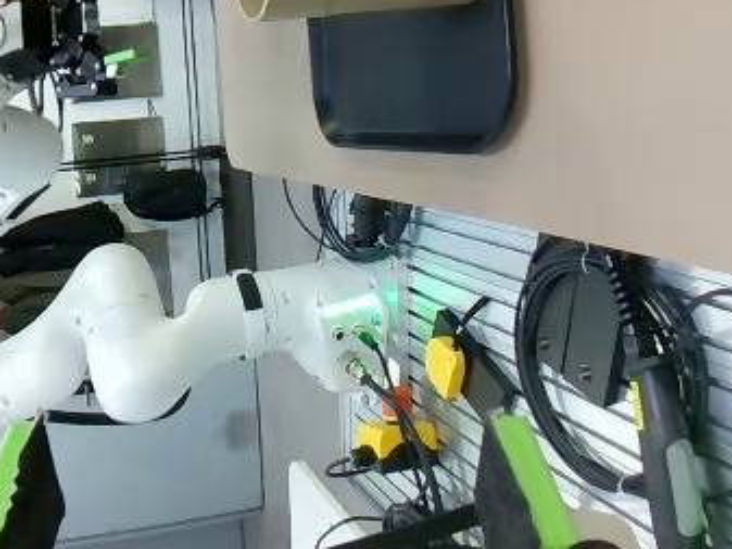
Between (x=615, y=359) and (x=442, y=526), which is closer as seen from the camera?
(x=615, y=359)

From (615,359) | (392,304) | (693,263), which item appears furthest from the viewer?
(392,304)

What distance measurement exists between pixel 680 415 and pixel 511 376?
27.3cm

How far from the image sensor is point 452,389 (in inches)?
33.99

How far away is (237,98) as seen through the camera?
1.08 meters

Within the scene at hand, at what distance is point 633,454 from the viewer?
65.0cm

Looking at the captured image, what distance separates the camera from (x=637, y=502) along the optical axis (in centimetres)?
64.4

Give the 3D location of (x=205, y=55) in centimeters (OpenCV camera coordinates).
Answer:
(-91.4, -127.1, 436.5)

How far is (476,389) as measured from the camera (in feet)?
2.77

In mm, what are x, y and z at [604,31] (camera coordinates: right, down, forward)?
(137, -132, 413)

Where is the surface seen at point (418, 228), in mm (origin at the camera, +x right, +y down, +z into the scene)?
(64, -54, 953)

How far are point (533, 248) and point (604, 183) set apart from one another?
0.32m

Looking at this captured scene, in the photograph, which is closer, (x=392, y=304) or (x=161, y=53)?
(x=392, y=304)

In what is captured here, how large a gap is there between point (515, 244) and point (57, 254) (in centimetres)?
343.3

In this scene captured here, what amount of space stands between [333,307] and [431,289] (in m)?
0.14

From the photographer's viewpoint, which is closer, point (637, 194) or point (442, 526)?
point (637, 194)

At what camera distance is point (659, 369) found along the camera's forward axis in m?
0.55

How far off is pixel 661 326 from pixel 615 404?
0.326 feet

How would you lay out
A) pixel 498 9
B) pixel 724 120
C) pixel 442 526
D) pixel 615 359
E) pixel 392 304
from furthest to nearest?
pixel 392 304 > pixel 442 526 > pixel 615 359 > pixel 498 9 > pixel 724 120

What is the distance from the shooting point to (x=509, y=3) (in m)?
0.48

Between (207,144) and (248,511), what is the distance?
7.137 feet

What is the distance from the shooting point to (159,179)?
4.14 metres

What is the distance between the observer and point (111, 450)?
403.5cm
